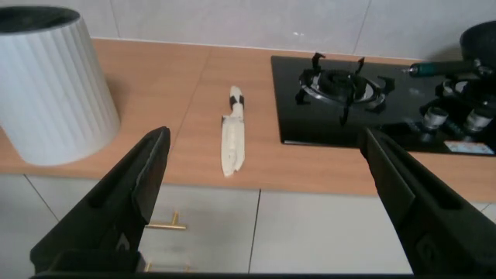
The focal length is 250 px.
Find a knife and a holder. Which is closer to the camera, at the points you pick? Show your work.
Knife: at (235, 129), depth ≈ 47.9 cm
Holder: at (53, 88), depth ≈ 33.4 cm
Comparison: 33.4 < 47.9
Answer: holder
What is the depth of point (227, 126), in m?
0.49
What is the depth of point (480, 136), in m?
0.53
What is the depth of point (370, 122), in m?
0.55
